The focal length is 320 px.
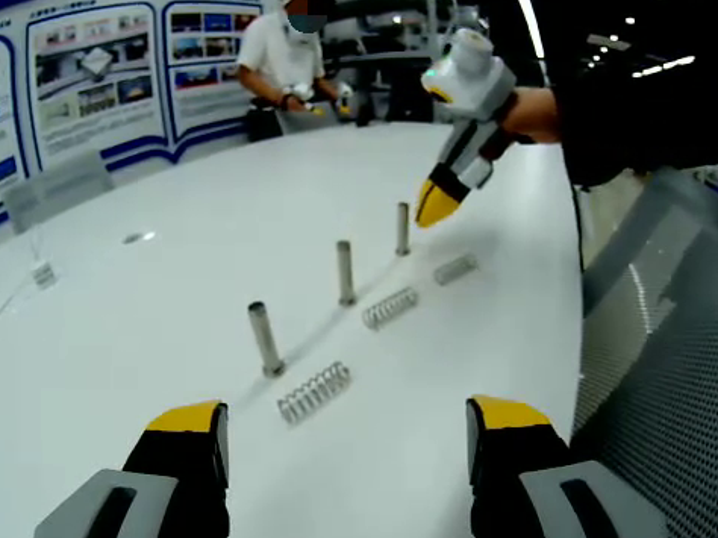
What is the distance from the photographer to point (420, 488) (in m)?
0.14

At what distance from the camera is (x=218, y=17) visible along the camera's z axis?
5.805 feet

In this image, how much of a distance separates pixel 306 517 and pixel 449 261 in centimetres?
28.6

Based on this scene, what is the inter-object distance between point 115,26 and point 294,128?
1.56 meters

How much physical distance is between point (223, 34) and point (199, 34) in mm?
233

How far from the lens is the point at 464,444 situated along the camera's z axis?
0.536ft

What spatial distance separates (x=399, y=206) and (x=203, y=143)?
2.42 metres

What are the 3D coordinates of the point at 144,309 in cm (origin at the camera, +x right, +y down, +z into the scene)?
(-22.1, 4.5, 27.8)

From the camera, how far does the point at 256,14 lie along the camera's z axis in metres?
2.03

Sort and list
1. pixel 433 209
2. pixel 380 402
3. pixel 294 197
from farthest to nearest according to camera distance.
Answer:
pixel 294 197 → pixel 433 209 → pixel 380 402

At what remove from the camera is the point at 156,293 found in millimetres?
304

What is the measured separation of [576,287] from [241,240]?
41.5 centimetres

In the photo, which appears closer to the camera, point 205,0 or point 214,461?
point 214,461

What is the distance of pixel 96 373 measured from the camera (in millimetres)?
197

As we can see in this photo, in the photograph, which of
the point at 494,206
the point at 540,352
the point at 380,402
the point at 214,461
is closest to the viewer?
the point at 214,461

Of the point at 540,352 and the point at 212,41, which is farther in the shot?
the point at 212,41

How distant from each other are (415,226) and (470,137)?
0.517ft

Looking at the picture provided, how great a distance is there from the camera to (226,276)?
13.05 inches

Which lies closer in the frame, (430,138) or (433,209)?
(433,209)

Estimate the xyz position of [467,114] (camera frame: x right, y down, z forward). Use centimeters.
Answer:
(10.7, -14.8, 27.4)

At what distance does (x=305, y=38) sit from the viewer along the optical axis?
49.92 inches

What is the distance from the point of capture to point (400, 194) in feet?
1.79

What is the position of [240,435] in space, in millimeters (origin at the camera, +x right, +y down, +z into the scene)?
(-72, 105, 171)
